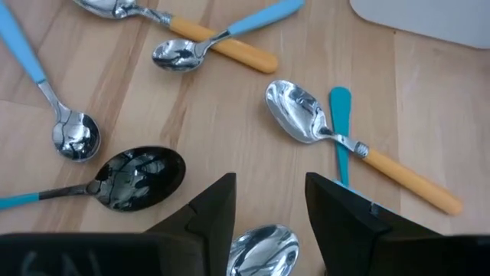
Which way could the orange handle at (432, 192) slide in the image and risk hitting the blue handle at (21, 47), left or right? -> left
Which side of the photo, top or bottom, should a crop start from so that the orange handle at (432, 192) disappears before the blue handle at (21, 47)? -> bottom
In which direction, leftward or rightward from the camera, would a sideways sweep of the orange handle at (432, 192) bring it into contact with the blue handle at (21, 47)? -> leftward
